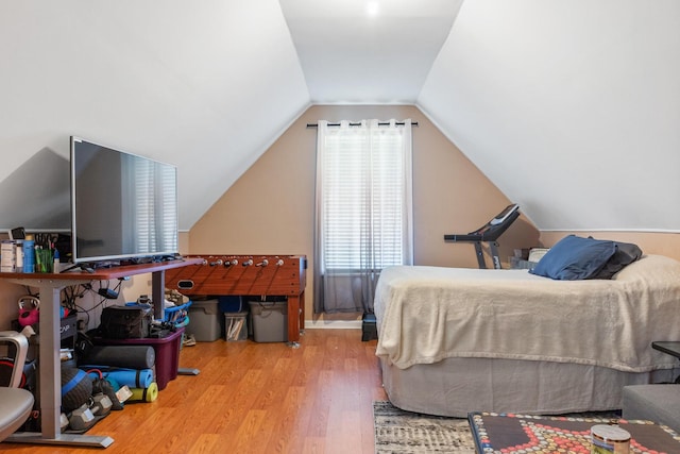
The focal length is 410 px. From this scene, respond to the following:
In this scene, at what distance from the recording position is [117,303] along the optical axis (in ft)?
11.6

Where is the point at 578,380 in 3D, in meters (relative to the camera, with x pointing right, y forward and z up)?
(1.35, 2.32, -0.86)

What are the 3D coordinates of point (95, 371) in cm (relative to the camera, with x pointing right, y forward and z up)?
(-154, 257, -91)

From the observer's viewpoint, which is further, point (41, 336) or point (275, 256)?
point (275, 256)

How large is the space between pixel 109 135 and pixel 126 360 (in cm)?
142

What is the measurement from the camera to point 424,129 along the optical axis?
15.0 ft

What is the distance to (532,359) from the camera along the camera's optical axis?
7.54 ft

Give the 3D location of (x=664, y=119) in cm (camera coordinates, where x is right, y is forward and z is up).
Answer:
(156, 197, 52)

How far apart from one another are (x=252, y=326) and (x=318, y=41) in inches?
106

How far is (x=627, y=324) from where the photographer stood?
88.7 inches

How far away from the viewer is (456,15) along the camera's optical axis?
2734mm

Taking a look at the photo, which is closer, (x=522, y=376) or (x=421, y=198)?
(x=522, y=376)

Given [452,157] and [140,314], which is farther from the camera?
[452,157]

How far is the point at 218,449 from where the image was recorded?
204cm

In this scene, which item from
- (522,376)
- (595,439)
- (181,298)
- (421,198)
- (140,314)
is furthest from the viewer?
(421,198)

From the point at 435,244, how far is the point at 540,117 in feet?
6.53

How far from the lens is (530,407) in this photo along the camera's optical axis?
2322 millimetres

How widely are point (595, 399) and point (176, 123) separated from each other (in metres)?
3.12

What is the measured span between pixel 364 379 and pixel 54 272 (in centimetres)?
207

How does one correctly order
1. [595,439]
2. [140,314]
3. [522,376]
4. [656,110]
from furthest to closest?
1. [140,314]
2. [522,376]
3. [656,110]
4. [595,439]

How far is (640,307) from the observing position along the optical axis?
2268mm

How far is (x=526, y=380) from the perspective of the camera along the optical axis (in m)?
2.32

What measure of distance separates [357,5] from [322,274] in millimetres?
2647
